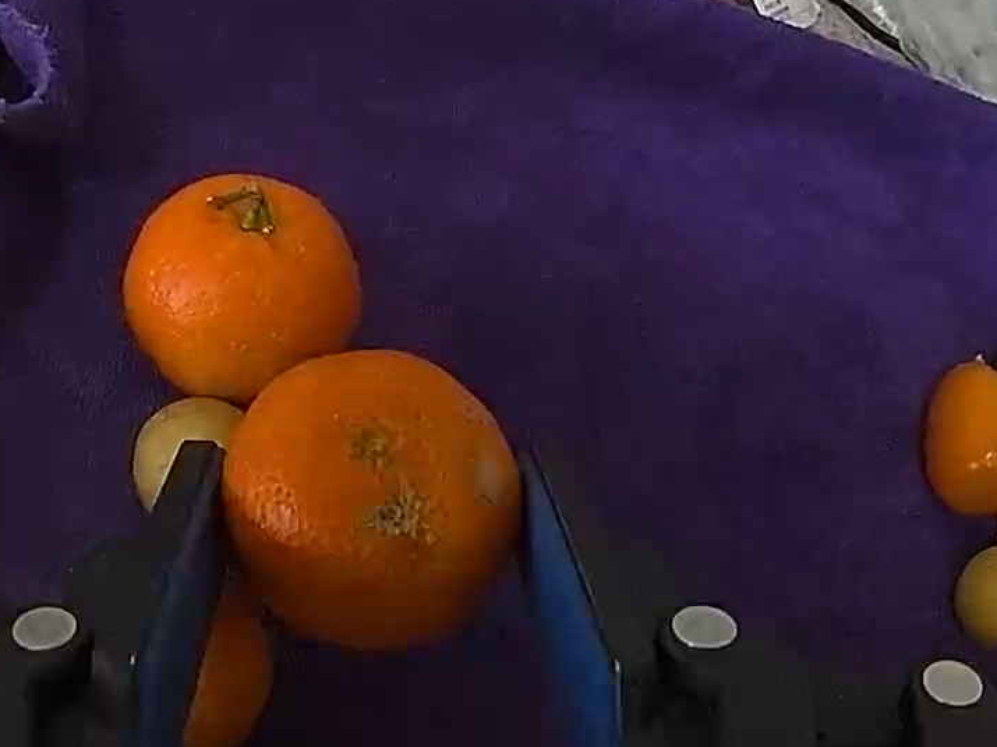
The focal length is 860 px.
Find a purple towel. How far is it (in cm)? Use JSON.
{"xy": [665, 173], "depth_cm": 22.4}
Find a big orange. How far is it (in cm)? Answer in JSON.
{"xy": [368, 496], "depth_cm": 9.9}
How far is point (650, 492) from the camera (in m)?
0.164
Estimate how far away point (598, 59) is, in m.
0.227
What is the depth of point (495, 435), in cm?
11.1
